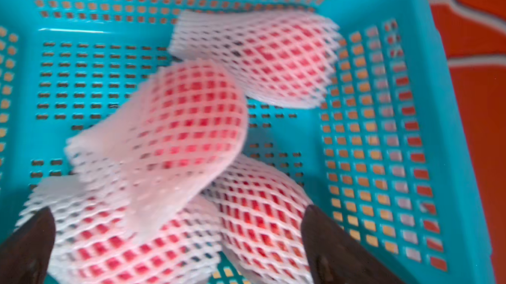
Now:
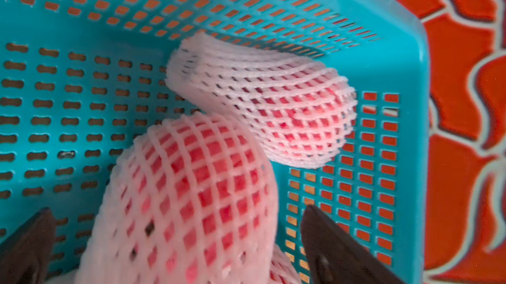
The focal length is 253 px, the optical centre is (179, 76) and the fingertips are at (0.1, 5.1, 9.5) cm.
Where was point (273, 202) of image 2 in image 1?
[239, 112]
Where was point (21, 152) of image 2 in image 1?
[88, 102]
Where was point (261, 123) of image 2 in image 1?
[239, 63]
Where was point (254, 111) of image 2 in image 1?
[229, 54]
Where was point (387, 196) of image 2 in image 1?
[411, 123]
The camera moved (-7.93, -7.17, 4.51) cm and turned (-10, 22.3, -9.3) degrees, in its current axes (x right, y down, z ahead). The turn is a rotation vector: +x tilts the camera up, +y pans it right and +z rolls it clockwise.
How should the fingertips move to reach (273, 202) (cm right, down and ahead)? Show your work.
Same point in image 1: (239, 112)
Lens distortion: small
With the camera's turn undone = (239, 112) rotated by (10, -22.3, 9.3) degrees = (136, 68)
Disparity in x = 136 - 273 = -137 px
Pixels from centre = 136 - 179 = -43 px
Depth = (focal length · move right - pixels from centre · move ahead) / disparity = (253 · (-7.93) - (-43) · 4.51) / (-137) = (-2006.29 - (-193.93)) / (-137) = -1812.36 / (-137) = 13.2 cm
Right of the camera ≈ 5.0 cm
Down from the camera ≈ 6.2 cm
From the fingertips = (right, down, depth) - fingertips = (5.0, 6.2, 13.2) - (0.1, 5.1, 9.5) = (4.9, 1.1, 3.7) cm
Would the fingertips close on that exact spot? no
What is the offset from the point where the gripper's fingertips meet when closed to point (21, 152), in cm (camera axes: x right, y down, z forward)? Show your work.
Same point in image 1: (88, 102)
Lens distortion: small
With the camera's turn undone = (88, 102) rotated by (10, -22.3, 9.3) degrees = (-50, 30)
Disparity in y = 30 - 152 = -122 px
Pixels from centre = 30 - 76 = -46 px
Depth = (focal length · move down - pixels from centre · move ahead) / disparity = (253 · (-7.17) - (-46) · 4.51) / (-122) = (-1814.01 - (-207.46)) / (-122) = -1606.55 / (-122) = 13.2 cm
Right of the camera ≈ -8.3 cm
Down from the camera ≈ 3.7 cm
From the fingertips = (right, down, depth) - fingertips = (-8.3, 3.7, 13.2) - (0.1, 5.1, 9.5) = (-8.4, -1.4, 3.7) cm
Would the fingertips close on that exact spot? no
